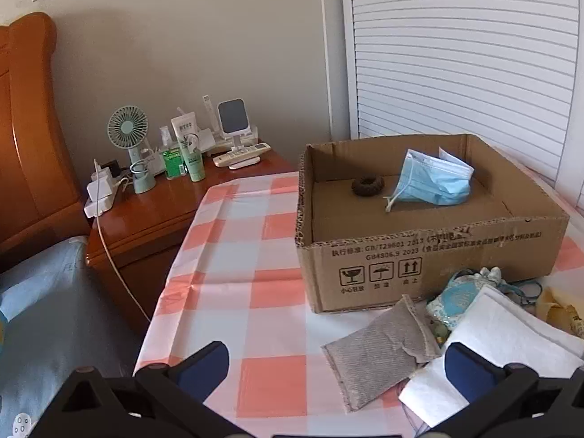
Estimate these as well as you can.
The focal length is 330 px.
Q1. On a centred gripper, which side is a bumper pad against the blue face mask least needed, right or left? Answer in JSON.
A1. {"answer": "left"}

Q2. Starting at the dark hair scrunchie and applying the offset to the fan twice, on which side of the fan do you land, right or left? Answer in JSON.
A2. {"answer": "left"}

Q3. If one person said the blue face mask is left of the fan and another said the fan is left of the blue face mask, which claim would be right, the second claim or the first claim? Answer in JSON.
A3. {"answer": "the second claim"}

Q4. Would a line sliding down from the top of the photo reach the fan before the grey pouch? Answer in JSON.
A4. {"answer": "yes"}

